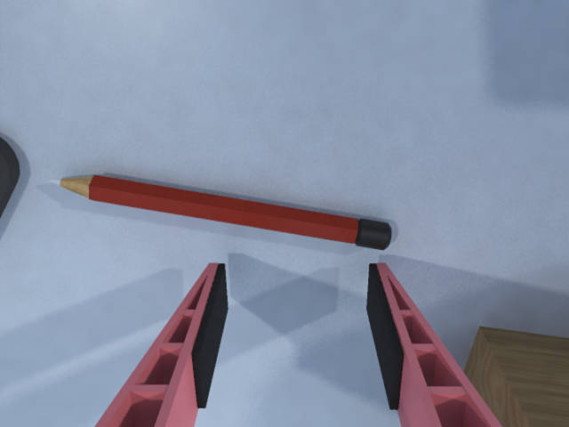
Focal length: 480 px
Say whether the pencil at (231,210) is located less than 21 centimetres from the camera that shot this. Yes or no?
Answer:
yes
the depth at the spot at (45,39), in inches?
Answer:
4.7 inches
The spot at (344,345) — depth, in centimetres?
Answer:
15.3 centimetres
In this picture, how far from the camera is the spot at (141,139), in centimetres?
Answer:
12.9 centimetres
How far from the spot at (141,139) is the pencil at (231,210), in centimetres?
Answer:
3.1 centimetres
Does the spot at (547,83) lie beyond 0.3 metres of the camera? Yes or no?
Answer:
no
